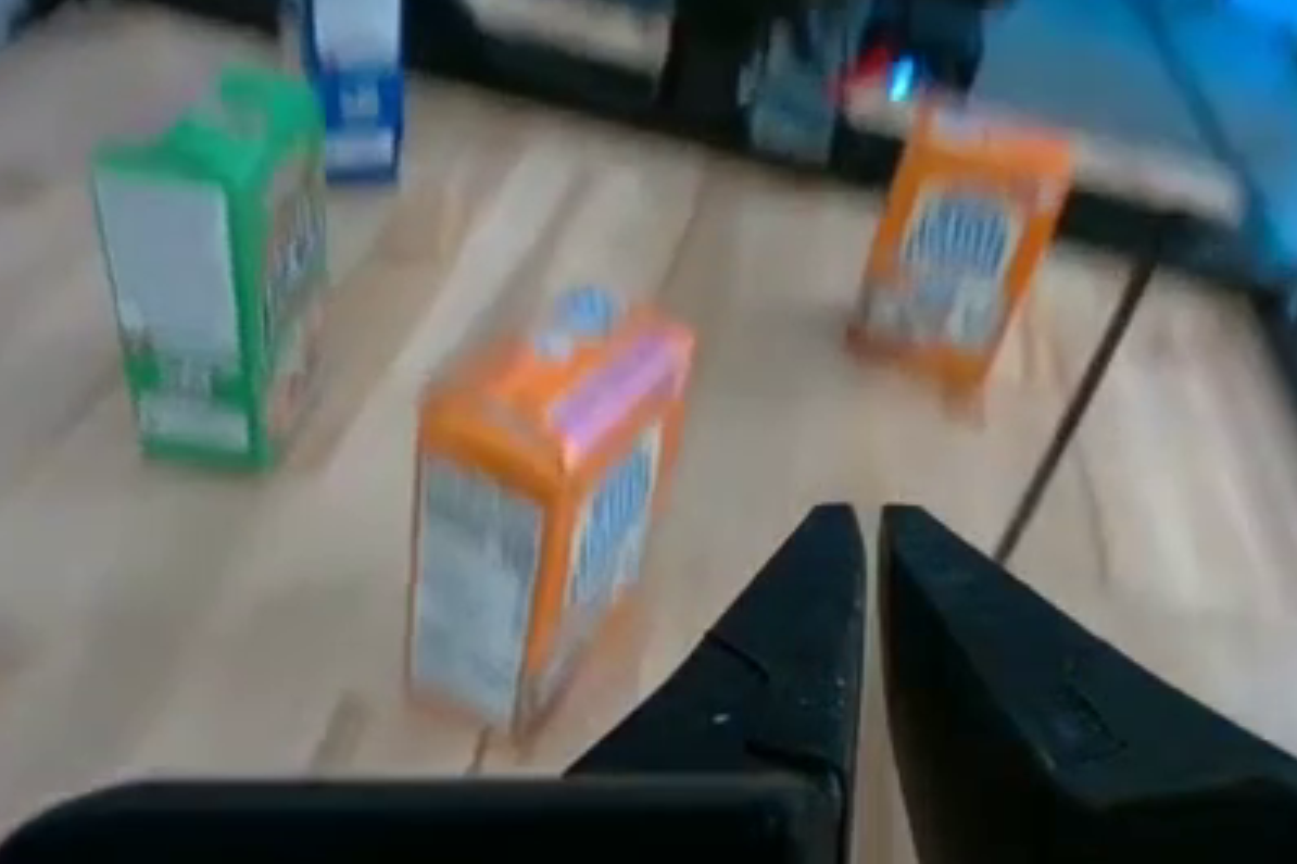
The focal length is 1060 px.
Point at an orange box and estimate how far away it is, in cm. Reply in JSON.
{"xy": [545, 513], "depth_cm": 25.8}
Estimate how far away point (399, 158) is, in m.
0.539
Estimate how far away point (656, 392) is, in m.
0.292
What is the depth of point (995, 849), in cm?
6.7
